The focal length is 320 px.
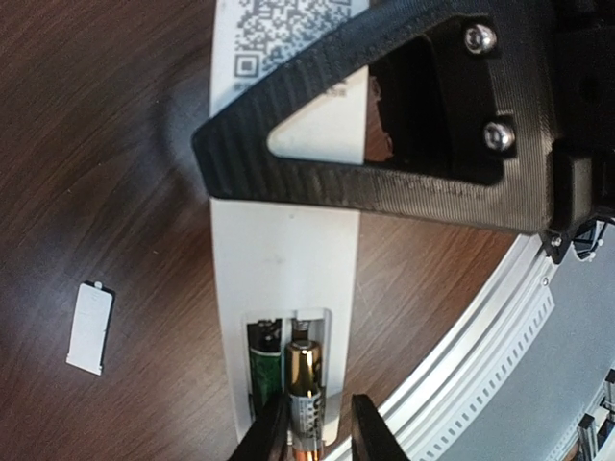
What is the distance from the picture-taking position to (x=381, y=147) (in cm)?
22.5

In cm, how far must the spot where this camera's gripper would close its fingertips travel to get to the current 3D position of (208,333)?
13.0

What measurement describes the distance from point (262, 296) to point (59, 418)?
238 millimetres

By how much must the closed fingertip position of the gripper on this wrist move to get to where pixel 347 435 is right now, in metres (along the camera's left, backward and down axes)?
(-0.026, -0.152, 0.116)

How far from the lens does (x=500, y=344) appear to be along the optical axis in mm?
292

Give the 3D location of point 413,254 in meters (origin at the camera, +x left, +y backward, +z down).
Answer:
(-0.076, -0.244, 0.011)

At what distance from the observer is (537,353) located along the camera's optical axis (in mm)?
320

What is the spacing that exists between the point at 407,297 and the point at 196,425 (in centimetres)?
19.1

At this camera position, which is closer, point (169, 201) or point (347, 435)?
point (169, 201)

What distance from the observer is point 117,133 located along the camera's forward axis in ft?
0.55

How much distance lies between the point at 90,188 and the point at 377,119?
0.20m

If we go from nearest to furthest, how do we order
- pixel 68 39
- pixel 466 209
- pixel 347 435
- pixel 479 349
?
pixel 466 209
pixel 68 39
pixel 347 435
pixel 479 349

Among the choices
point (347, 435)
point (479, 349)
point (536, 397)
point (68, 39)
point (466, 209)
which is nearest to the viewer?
point (466, 209)

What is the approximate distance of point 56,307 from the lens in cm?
16.5

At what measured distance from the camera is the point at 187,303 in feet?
0.64

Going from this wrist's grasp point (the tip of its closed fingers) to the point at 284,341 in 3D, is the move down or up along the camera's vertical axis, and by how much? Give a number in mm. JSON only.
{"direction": "up", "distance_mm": 25}

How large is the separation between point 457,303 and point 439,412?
0.377 ft

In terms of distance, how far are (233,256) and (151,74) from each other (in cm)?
17.0

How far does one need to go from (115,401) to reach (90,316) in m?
0.07

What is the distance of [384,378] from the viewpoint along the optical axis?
9.80 inches

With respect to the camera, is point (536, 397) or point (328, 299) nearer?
point (328, 299)

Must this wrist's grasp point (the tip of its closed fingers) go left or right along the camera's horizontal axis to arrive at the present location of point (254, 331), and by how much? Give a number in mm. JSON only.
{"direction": "left", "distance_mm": 18}

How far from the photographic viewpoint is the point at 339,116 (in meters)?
0.07

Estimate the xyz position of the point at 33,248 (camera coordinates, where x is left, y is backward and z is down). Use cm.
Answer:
(18.6, -15.7, 0.5)

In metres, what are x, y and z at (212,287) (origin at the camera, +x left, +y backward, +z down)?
(0.066, -0.199, 0.030)

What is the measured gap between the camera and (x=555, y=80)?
0.05 m

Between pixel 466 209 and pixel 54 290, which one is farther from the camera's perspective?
pixel 54 290
